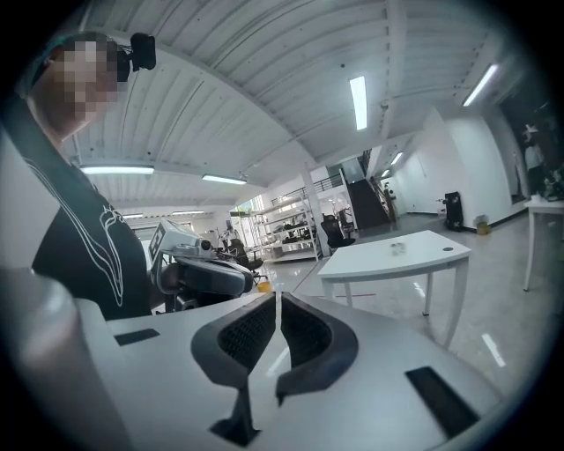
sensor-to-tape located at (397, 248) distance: 2.0 feet.
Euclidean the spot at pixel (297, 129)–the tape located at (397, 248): 8.4 feet.
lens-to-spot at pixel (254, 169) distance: 11.0 feet.
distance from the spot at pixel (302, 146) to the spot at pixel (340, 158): 4.7 feet.
